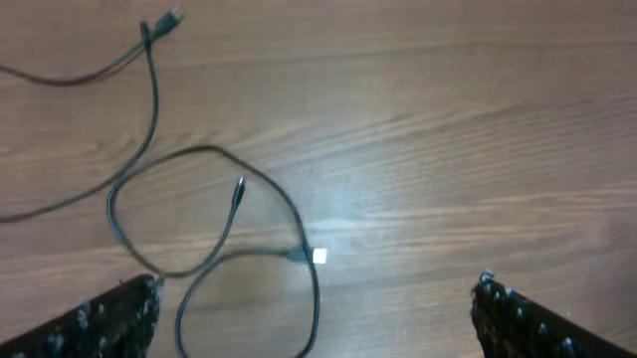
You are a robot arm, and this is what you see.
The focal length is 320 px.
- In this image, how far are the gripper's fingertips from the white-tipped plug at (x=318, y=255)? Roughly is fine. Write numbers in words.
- Twenty-seven centimetres
